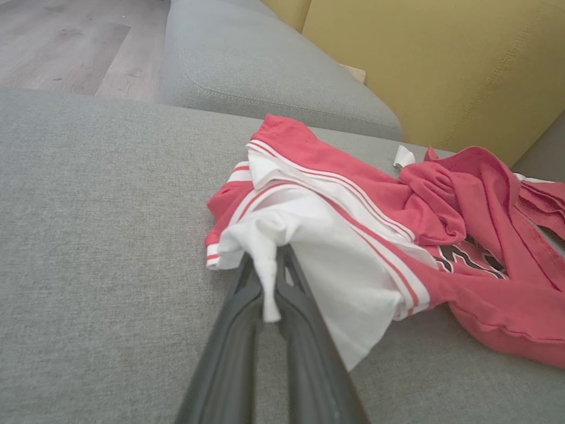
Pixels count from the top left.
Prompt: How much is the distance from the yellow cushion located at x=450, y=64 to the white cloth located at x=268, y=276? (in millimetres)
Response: Taking depth into account, the yellow cushion located at x=450, y=64 and the white cloth located at x=268, y=276 are 809 mm apart.

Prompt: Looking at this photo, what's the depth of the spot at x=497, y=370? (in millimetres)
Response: From the viewpoint of this photo, the spot at x=497, y=370 is 190 mm away.

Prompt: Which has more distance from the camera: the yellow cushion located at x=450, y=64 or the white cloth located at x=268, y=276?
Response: Between the yellow cushion located at x=450, y=64 and the white cloth located at x=268, y=276, the one that lies farther from the camera is the yellow cushion.

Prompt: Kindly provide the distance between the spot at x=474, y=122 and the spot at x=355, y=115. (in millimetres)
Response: The actual distance between the spot at x=474, y=122 and the spot at x=355, y=115 is close to 276 mm.

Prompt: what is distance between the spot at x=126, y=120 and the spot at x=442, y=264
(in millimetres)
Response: The distance from the spot at x=126, y=120 to the spot at x=442, y=264 is 313 mm.

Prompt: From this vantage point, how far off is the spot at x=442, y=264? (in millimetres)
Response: Measured from the camera, the spot at x=442, y=264 is 221 mm away.

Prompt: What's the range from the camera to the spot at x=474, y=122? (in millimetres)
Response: The spot at x=474, y=122 lies at roughly 675 mm from the camera.

